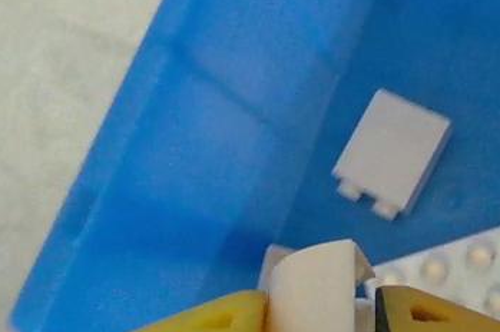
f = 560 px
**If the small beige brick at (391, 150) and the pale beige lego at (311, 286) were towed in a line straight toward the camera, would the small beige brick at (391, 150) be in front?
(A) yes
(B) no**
(B) no

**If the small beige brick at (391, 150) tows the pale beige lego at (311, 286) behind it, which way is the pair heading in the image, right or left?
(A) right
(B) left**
(A) right

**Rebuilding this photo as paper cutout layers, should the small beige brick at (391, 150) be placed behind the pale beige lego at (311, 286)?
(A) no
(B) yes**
(B) yes

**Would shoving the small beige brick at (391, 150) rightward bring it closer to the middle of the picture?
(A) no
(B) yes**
(A) no

